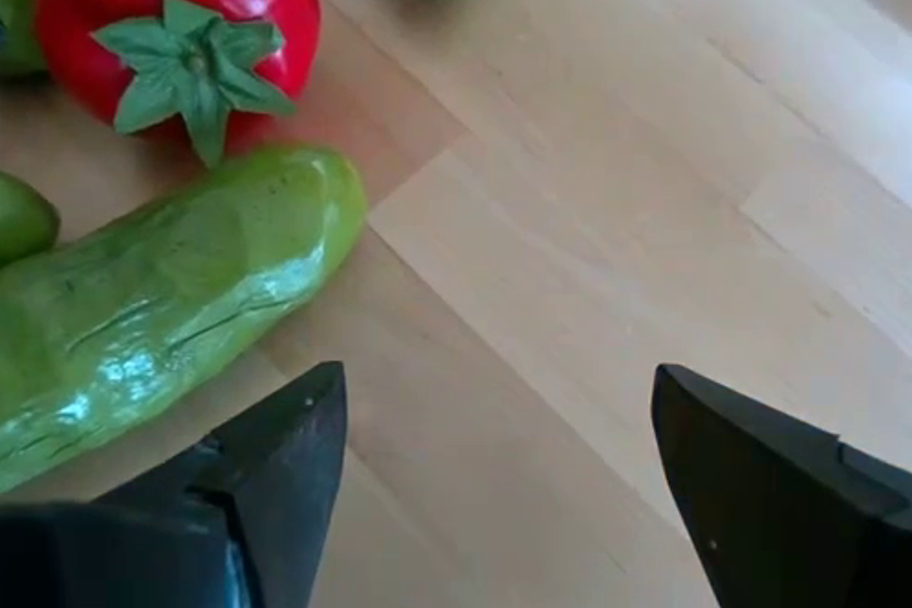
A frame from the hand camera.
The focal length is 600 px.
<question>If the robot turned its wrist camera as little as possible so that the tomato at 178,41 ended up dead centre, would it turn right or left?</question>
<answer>Left.</answer>
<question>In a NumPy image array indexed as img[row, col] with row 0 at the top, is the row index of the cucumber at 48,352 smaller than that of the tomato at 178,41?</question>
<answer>No.</answer>
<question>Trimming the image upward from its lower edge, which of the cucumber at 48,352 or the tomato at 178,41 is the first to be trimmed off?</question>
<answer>The cucumber.</answer>
